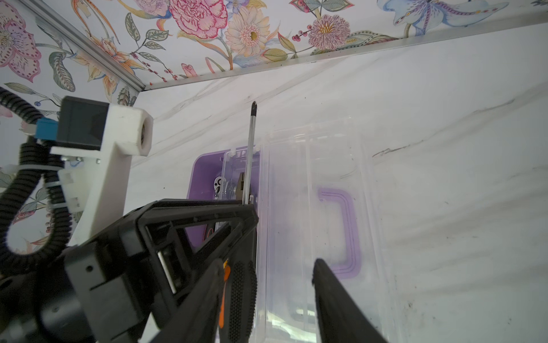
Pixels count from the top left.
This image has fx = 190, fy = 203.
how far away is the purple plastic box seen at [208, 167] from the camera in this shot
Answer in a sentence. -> It's about 413 millimetres away.
